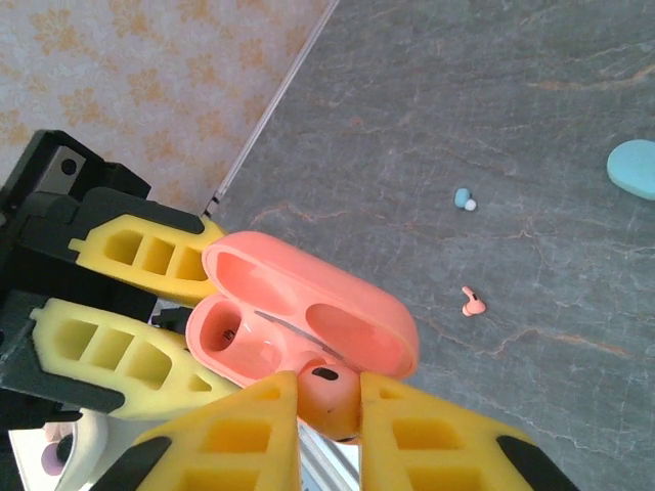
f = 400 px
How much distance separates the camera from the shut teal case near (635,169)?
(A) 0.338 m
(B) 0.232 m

(A)

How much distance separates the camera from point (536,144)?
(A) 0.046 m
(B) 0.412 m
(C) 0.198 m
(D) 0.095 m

(B)

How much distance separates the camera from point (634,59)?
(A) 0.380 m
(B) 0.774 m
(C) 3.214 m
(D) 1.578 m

(A)

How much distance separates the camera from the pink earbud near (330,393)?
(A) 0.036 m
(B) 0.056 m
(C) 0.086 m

(C)

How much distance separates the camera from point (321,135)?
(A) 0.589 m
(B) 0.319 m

(A)

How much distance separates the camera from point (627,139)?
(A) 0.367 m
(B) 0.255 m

(A)

